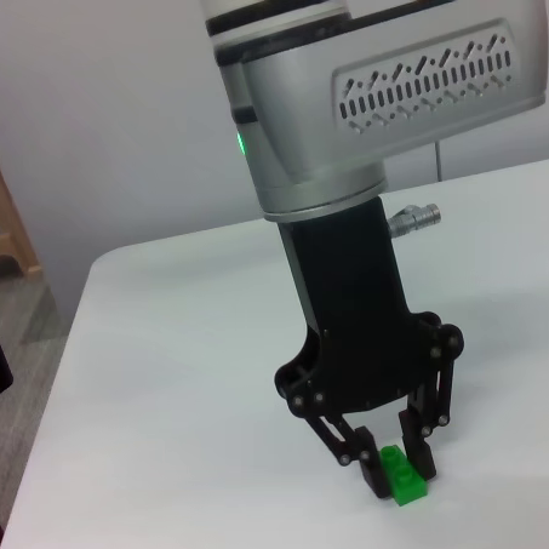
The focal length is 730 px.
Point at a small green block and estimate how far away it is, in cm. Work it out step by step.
Position in the image: (409, 487)
Edges: (391, 446), (413, 499)
Apparent size = sqrt((413 - 391)^2 + (499 - 446)^2) = 57 px
True size ≈ 2.9 cm
Distance = focal length * true size / apparent size = 730 * 2.9 / 57 = 37.1 cm
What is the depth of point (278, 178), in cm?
27.4
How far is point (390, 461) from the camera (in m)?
0.367
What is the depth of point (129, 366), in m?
0.499
